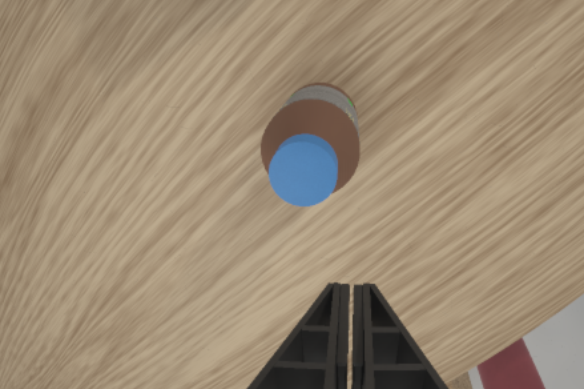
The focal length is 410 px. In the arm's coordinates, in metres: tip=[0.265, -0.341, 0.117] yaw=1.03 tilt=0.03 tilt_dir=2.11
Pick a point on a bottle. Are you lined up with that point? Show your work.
Bottle: pixel (311, 144)
Going straight down, the gripper lands at: (351, 162)
Error right in the picture ≈ -0.016 m
Error up in the picture ≈ 0.017 m
Picture right, in the arm's axes = (cos(yaw), sin(yaw)) = (cos(1.03), sin(1.03)) = (0.515, 0.857)
Picture up, in the arm's axes = (-sin(yaw), cos(yaw)) = (-0.857, 0.515)
Move = error right × picture right + error up × picture up = -0.016 × (0.515, 0.857) + 0.017 × (-0.857, 0.515) = (-0.023, -0.005) m
Goal = tip + move = (0.265, -0.341) + (-0.023, -0.005) = (0.242, -0.346) m
Distance to move = √((-0.023)² + (-0.005)²) = 0.024 m
Lined up (within 0.02 m)? 0.024 ≥ 0.02, so no
